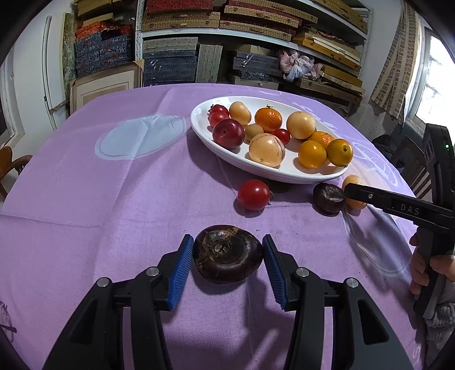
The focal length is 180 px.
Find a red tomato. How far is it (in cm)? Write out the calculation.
Position in the image: (254, 195)
Opposite edges: (242, 207), (265, 183)
Size in pixels = √((265 − 242)² + (207 − 183)²) = 33 px
True size ≈ 3.2 cm
Distance from the camera = focal length × true size / size in pixels = 180 × 3.2 / 33 = 17.5 cm
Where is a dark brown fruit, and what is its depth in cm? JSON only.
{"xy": [227, 253], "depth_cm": 10.9}
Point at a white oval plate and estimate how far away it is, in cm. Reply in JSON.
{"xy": [284, 178], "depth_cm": 17.0}
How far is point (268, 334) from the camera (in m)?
0.097
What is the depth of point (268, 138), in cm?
19.4
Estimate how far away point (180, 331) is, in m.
0.093
